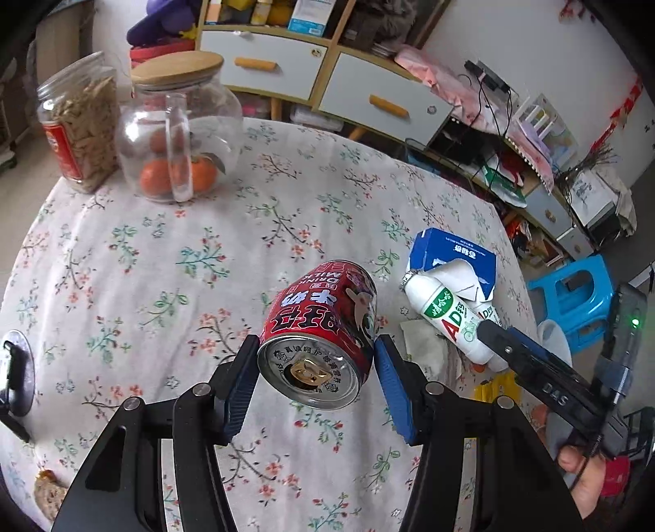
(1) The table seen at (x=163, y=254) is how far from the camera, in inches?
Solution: 7.0 in
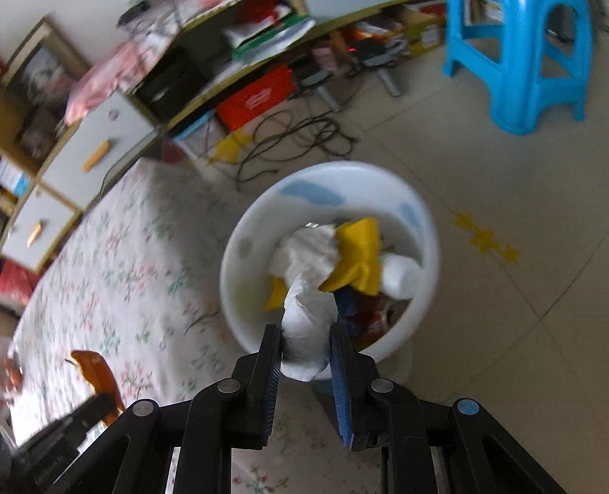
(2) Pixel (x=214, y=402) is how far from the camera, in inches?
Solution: 2.5 in
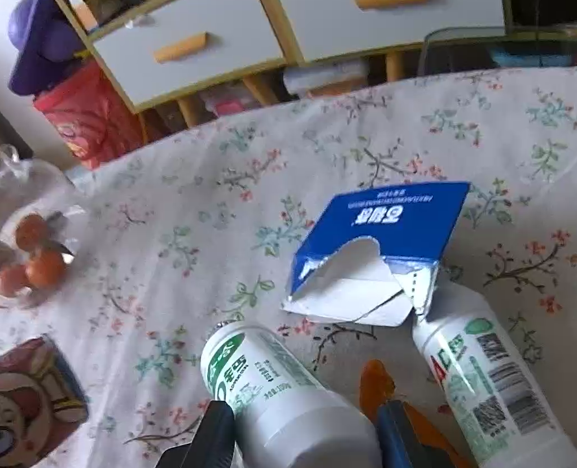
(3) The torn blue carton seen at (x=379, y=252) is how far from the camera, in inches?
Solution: 6.6 in
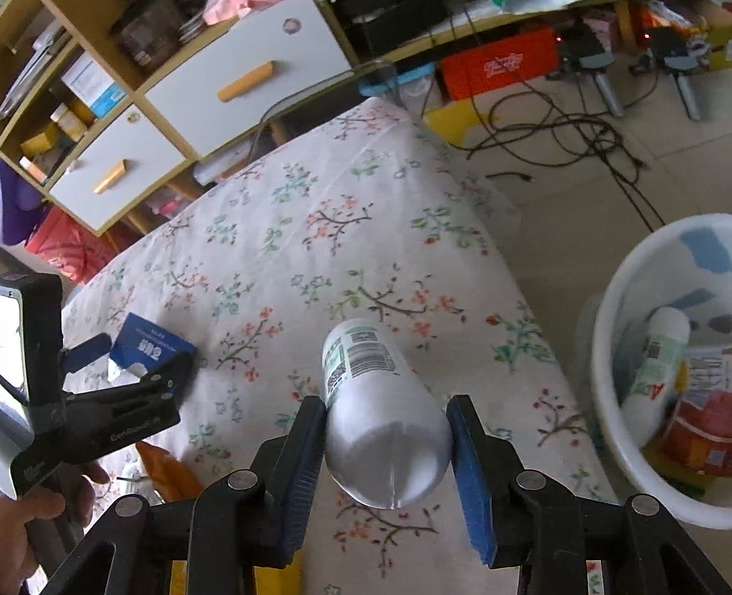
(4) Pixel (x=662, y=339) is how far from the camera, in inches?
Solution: 8.4 in
